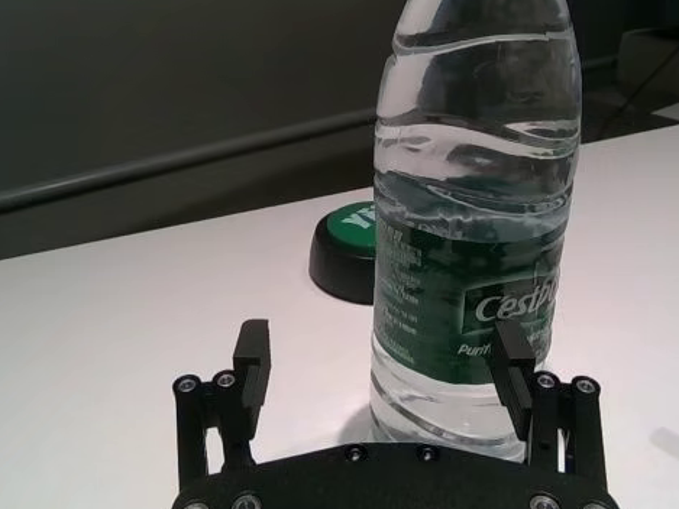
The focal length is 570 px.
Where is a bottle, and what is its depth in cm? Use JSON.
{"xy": [479, 169], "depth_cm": 16.8}
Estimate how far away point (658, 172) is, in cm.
53.5
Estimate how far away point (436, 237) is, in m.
0.17
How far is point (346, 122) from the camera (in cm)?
85.4
